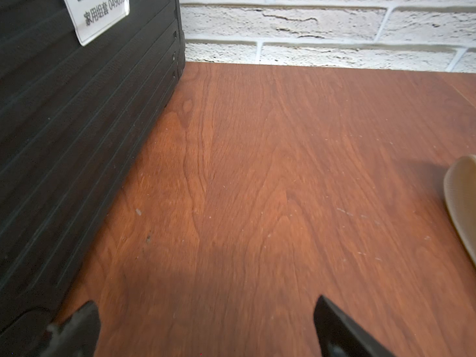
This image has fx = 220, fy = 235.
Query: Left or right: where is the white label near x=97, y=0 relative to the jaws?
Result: left
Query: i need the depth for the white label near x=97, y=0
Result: 130 millimetres
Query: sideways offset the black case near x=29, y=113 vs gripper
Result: left by 82 millimetres
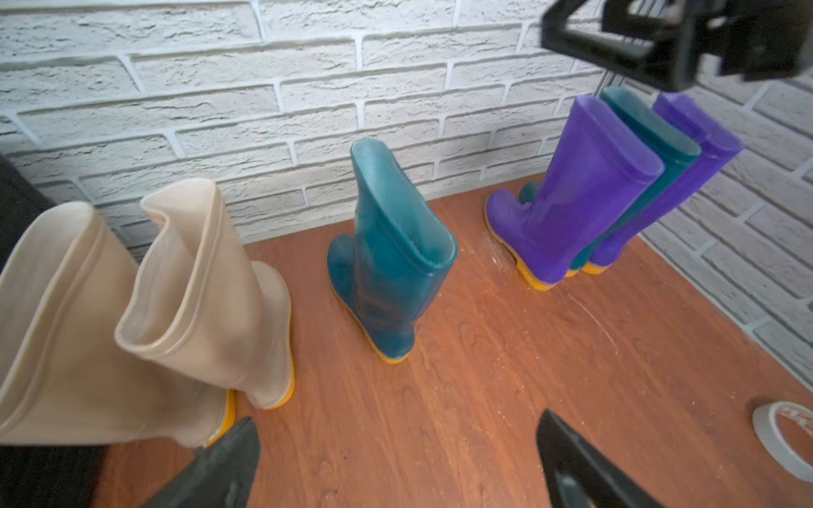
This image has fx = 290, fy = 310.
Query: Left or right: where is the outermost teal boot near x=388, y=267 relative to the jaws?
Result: left
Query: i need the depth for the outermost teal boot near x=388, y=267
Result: 268 millimetres
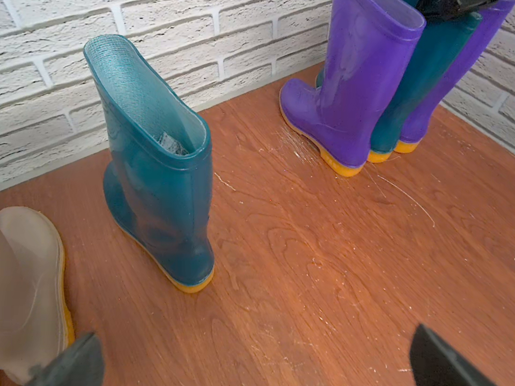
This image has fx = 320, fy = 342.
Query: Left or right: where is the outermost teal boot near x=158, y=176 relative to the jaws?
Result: left
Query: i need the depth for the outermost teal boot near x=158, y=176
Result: 247 millimetres
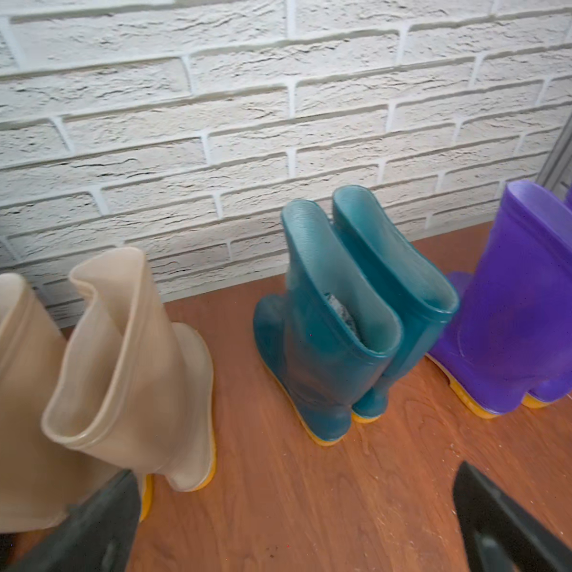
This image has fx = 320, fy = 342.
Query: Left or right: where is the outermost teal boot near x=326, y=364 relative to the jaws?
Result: right
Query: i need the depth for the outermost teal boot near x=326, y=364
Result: 272 millimetres
